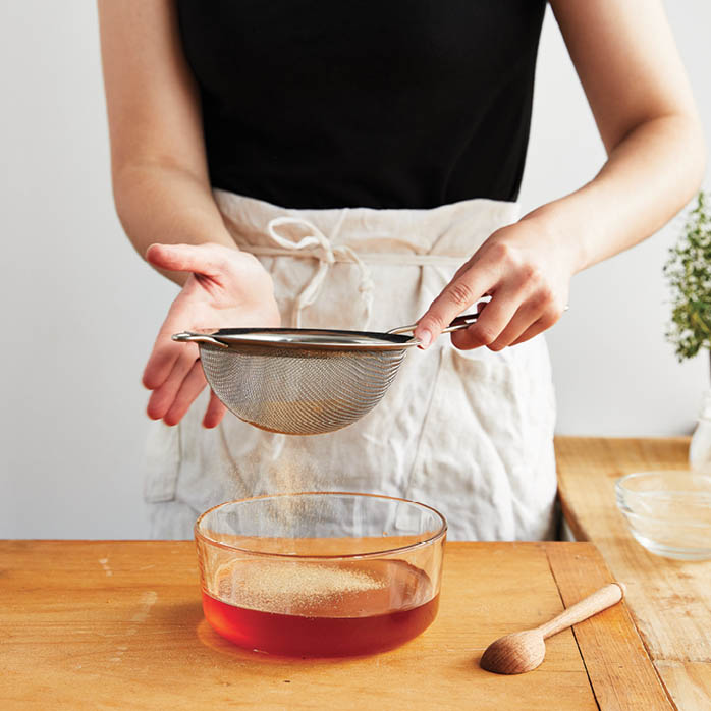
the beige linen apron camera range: 4.6 feet.
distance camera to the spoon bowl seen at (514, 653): 3.1 feet.
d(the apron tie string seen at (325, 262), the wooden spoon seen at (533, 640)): 1.8 feet.
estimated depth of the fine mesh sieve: 3.6 feet.
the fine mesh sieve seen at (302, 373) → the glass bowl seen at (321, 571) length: 0.7 feet.
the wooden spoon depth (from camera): 3.2 feet.
